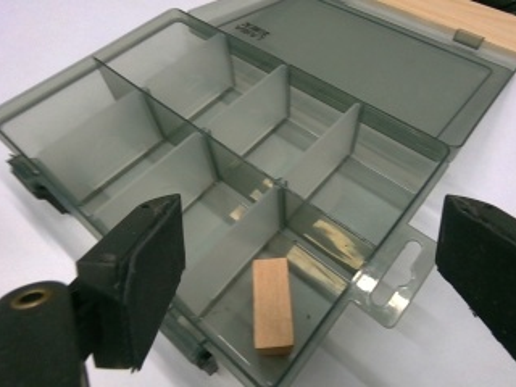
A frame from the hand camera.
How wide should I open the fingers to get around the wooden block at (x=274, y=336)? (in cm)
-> 1.5 centimeters
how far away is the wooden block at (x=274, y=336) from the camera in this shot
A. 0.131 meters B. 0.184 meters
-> A
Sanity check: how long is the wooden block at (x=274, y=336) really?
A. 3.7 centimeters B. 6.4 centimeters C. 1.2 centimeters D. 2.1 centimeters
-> A
